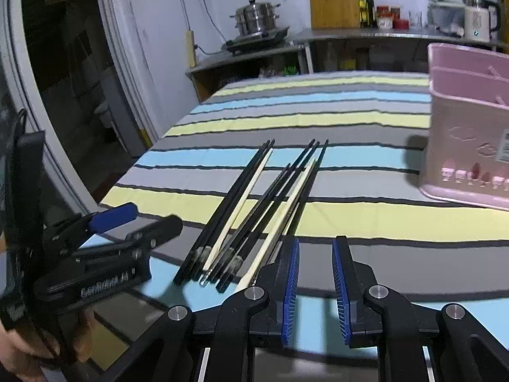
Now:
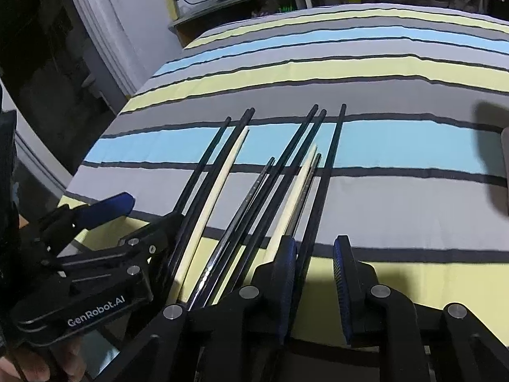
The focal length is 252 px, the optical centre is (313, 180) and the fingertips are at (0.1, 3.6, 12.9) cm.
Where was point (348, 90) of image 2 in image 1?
[332, 131]
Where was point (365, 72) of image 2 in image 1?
[344, 121]
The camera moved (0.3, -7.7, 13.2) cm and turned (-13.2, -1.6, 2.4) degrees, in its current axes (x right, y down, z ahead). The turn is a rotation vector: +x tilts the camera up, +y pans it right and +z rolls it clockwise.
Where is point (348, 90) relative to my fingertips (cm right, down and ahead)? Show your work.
Same point in image 1: (332, 131)
Lens distortion: too large to triangulate
Depth by eye ≈ 20.7 cm
Right of the camera ≈ 3.1 cm
Down from the camera ≈ -7.8 cm
Offset = (right, down, depth) − fingertips = (3.1, -7.8, 20.7) − (0.1, 3.6, 12.9) = (3.0, -11.4, 7.8) cm
Between the fingers? no
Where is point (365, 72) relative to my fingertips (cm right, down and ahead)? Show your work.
Same point in image 1: (344, 121)
Lens distortion: too large to triangulate
Depth by eye ≈ 22.0 cm
Right of the camera ≈ 4.9 cm
Down from the camera ≈ -10.2 cm
Offset = (right, down, depth) − fingertips = (4.9, -10.2, 22.0) − (0.1, 3.6, 12.9) = (4.8, -13.8, 9.1) cm
Between the fingers? no
